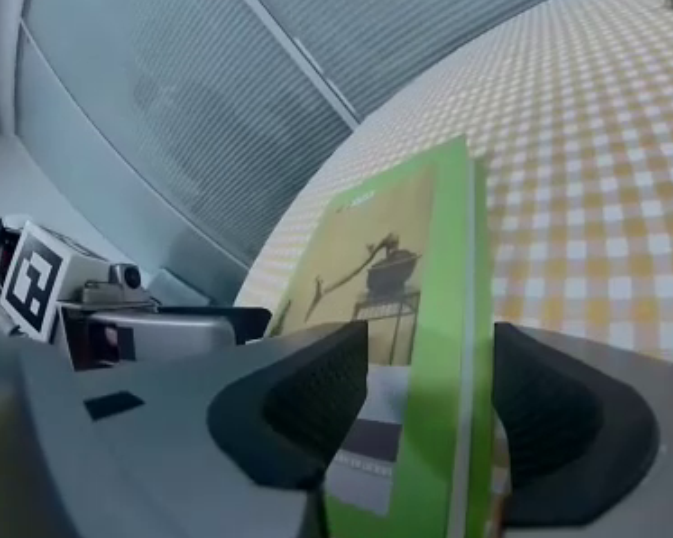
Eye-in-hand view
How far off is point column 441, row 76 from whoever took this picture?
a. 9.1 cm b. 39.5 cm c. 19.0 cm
b

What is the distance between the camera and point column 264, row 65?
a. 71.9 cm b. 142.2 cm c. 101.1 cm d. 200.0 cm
a

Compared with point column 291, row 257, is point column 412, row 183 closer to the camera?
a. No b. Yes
b

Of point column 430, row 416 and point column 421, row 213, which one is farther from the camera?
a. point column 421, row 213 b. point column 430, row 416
a

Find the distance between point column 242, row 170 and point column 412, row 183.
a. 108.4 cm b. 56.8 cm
a

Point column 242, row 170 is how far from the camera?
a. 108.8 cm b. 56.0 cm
a

